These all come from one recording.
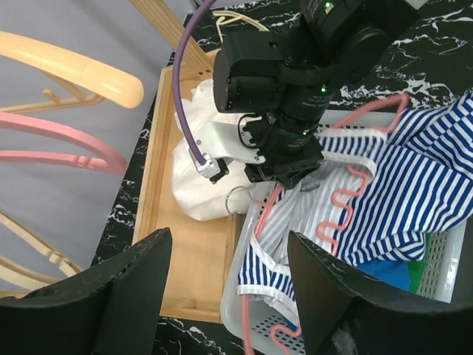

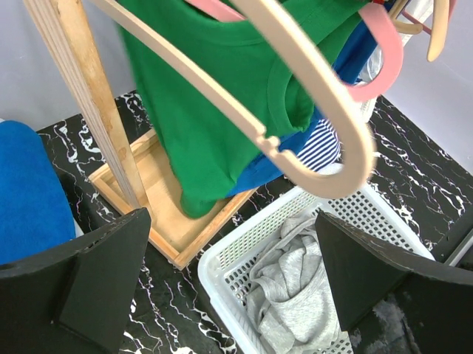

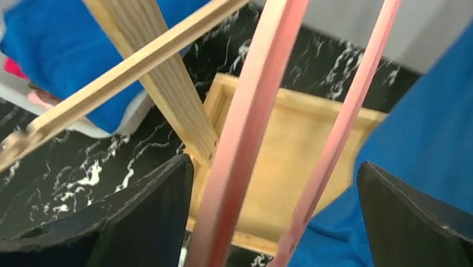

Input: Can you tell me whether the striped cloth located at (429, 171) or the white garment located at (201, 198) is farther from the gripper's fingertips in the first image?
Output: white garment
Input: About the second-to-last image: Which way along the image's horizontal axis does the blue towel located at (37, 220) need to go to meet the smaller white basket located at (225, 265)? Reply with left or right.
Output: right
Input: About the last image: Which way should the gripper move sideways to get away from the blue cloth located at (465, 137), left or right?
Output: left
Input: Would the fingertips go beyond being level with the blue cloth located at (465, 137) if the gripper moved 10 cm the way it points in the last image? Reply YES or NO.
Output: YES
